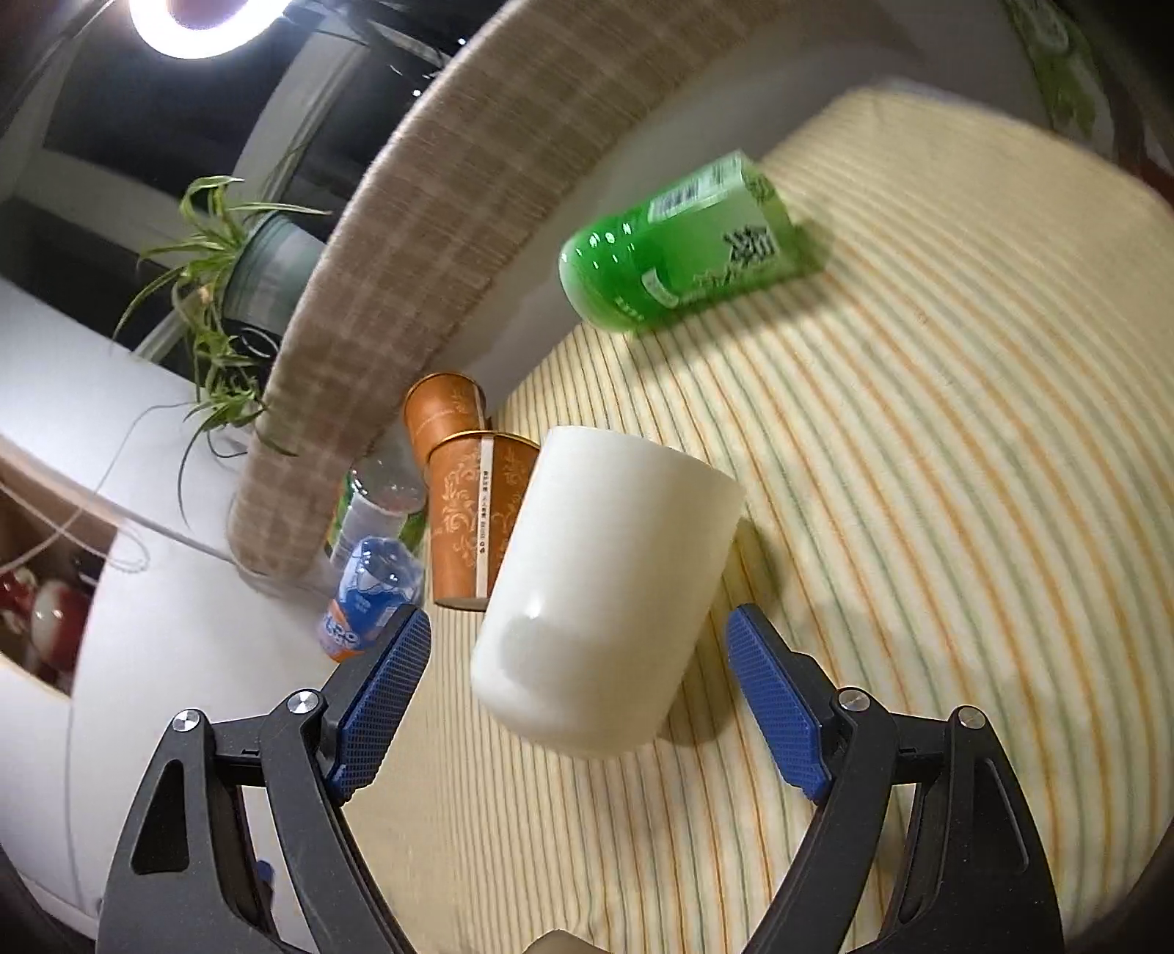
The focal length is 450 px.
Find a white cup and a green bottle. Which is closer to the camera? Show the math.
White cup: at (617, 551), depth ≈ 12.0 cm
Green bottle: at (719, 233), depth ≈ 16.4 cm
Compare the depths: 12.0 < 16.4
Answer: white cup
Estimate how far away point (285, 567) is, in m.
0.561
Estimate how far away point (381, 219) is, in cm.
26.5
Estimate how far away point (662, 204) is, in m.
0.178
